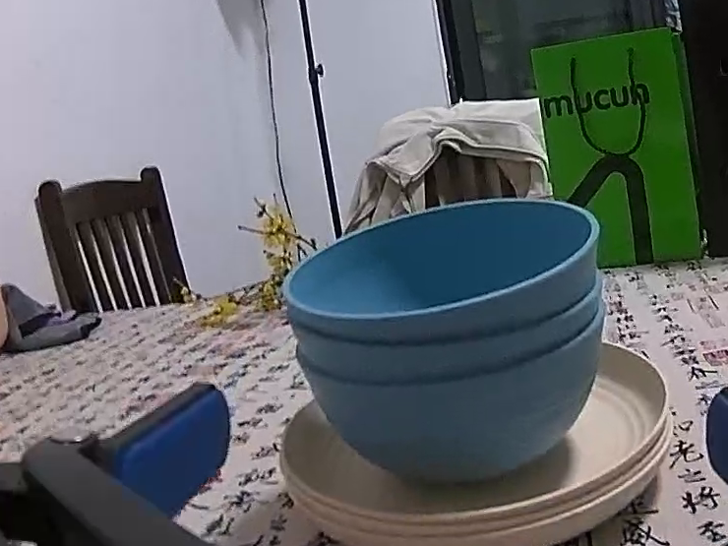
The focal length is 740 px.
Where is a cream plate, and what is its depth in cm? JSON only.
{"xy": [624, 417], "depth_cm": 38.1}
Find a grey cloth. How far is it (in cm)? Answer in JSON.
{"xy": [33, 324], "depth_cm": 91.9}
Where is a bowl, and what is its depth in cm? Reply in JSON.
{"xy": [487, 426], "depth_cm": 30.1}
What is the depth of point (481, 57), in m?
2.452
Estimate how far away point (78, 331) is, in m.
0.905
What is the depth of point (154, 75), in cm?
171.0
